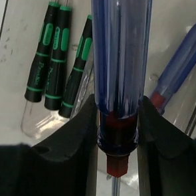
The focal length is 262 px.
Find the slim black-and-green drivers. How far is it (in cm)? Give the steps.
Location: (54, 56)
Edges: (51, 109), (68, 6)
Size in the image = sqrt((68 - 51)**2 + (109 - 6)**2) = 104 px
True size ~ 9.9 cm
Depth = focal length * true size / size in the image = 262 * 9.9 / 104 = 24.9 cm
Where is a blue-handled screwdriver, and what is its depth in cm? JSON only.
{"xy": [118, 33], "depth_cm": 8.9}
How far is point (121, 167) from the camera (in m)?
0.127
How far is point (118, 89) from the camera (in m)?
0.099
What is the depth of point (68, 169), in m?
0.061
